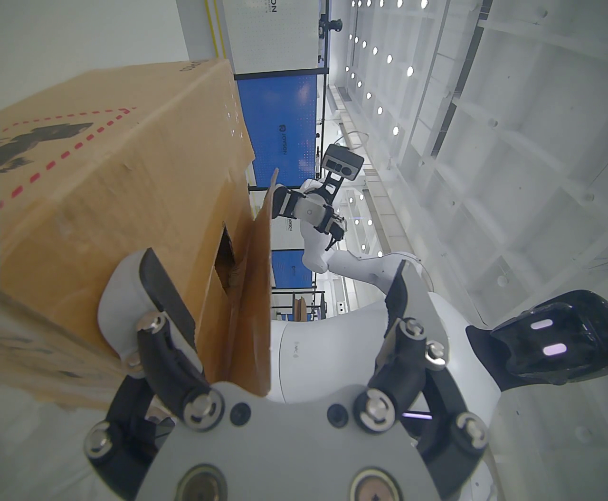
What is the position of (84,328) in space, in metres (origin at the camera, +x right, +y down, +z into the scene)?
(-0.067, 0.024, 0.070)

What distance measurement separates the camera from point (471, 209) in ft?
13.27

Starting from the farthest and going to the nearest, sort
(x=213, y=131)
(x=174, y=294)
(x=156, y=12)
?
(x=156, y=12) > (x=213, y=131) > (x=174, y=294)

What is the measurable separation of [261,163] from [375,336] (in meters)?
3.23

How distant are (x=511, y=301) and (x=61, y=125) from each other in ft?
16.30

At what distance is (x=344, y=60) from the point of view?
6.18 meters

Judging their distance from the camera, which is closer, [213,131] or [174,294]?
[174,294]

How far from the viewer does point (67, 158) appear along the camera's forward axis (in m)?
0.08

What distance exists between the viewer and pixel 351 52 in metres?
6.01

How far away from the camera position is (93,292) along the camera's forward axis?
0.07 metres

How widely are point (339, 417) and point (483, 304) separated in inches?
201.86

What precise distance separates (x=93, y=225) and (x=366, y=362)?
51.4 centimetres

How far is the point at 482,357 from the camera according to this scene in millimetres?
436

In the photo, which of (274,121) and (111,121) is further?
(274,121)

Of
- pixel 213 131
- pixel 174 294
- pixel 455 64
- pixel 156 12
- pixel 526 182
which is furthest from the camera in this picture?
pixel 455 64

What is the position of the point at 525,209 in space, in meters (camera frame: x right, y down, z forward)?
(3.633, -0.700, 3.287)

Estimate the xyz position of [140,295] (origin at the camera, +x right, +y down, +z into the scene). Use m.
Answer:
(-0.052, 0.014, 0.078)

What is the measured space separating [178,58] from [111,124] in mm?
493

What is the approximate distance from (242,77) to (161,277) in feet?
10.17

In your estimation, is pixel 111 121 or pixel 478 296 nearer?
pixel 111 121

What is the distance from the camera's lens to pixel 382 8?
194.44 inches

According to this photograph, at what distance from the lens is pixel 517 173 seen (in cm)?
334.3

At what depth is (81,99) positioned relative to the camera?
0.15m
